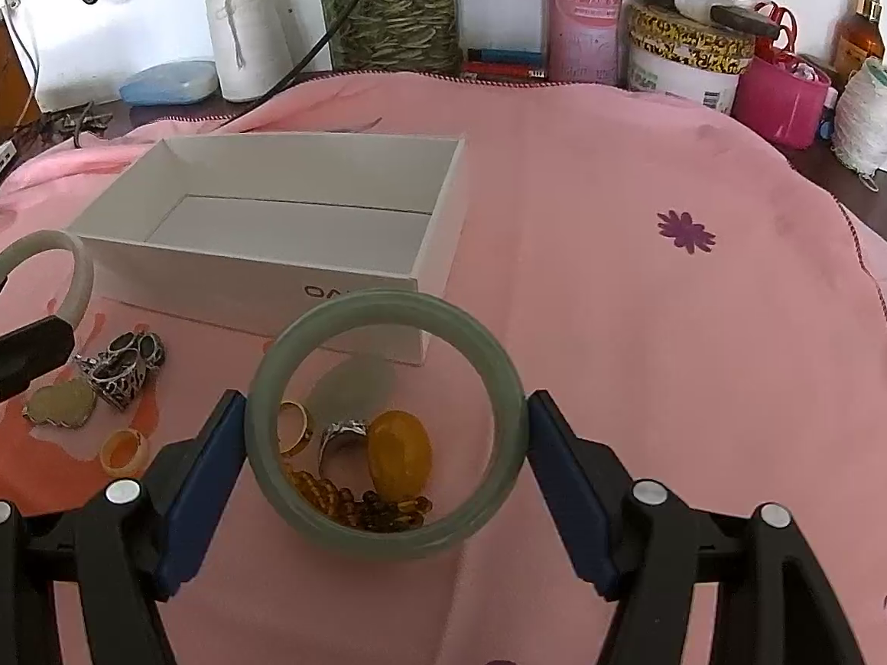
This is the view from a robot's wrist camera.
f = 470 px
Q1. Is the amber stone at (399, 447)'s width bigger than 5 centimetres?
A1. Nope.

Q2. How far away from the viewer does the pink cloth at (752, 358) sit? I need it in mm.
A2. Approximately 152 millimetres.

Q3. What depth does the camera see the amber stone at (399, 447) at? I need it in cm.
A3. Approximately 13.8 centimetres.

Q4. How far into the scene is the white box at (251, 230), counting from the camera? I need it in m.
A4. Approximately 0.251 metres.

